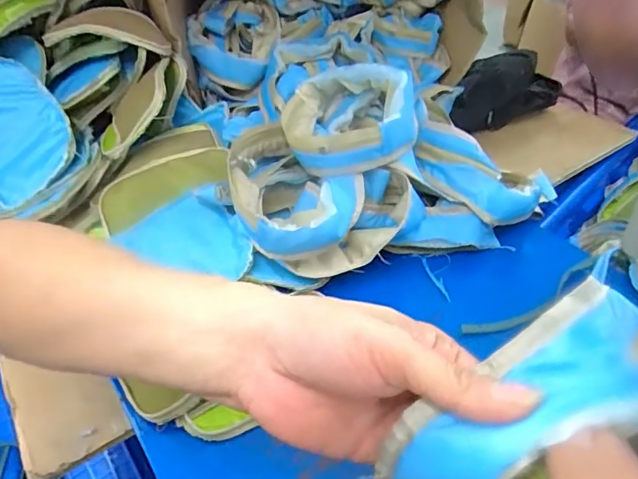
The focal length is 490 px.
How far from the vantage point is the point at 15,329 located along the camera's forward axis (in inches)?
11.04

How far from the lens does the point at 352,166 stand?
0.59 meters

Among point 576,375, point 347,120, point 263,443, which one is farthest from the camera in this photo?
point 347,120

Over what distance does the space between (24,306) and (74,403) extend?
0.988 ft

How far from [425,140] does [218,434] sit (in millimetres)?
441

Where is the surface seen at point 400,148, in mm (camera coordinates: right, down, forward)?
(103, -115, 613)

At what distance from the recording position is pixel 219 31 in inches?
35.33

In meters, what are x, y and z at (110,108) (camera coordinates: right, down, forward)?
(-0.311, -0.194, 0.728)

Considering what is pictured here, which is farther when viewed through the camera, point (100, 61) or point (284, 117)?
point (100, 61)

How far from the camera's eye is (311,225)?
1.668 ft

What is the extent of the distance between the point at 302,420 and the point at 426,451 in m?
0.06

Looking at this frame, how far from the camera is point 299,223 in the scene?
0.51 meters

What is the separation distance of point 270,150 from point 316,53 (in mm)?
259

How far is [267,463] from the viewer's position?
0.45 m

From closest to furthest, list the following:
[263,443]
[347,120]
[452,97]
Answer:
[263,443], [347,120], [452,97]

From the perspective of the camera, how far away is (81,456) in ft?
1.66

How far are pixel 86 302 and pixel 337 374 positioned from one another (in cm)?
14.5

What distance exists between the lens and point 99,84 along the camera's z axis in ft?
2.29

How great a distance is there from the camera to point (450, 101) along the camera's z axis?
0.86 metres

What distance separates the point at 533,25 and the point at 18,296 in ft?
7.63

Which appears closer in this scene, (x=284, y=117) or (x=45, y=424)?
(x=45, y=424)

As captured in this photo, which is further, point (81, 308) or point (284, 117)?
point (284, 117)

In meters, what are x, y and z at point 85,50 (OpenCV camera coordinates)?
(-0.352, -0.285, 0.738)
